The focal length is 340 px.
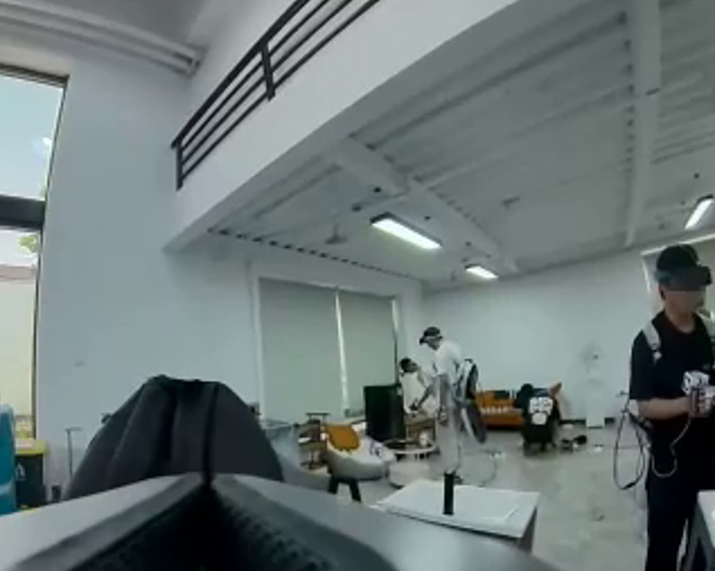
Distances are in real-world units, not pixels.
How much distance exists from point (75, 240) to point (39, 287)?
1.690ft

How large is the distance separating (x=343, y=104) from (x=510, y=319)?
186.98 inches

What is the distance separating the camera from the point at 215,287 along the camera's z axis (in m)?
3.191

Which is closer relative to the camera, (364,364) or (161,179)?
(161,179)

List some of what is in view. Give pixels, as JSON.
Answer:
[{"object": "backpack", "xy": [174, 434]}]

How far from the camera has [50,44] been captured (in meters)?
2.024

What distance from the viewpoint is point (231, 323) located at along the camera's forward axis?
10.734 ft

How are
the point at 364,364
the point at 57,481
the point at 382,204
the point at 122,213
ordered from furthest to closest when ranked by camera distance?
the point at 364,364 > the point at 382,204 > the point at 122,213 > the point at 57,481

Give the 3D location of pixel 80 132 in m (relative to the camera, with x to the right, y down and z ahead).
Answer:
(-2.372, -1.482, 2.226)

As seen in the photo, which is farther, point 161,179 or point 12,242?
point 161,179

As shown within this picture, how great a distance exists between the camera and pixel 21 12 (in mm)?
1613

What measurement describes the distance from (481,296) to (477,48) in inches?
187.68

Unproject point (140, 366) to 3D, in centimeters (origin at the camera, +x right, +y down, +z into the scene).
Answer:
(-178.0, 71.4, 242.5)

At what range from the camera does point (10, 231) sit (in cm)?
182.3

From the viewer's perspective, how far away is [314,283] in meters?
4.348

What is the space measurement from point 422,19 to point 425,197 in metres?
1.829

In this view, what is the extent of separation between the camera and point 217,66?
2.844 m

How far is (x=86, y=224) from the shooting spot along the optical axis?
86.88 inches
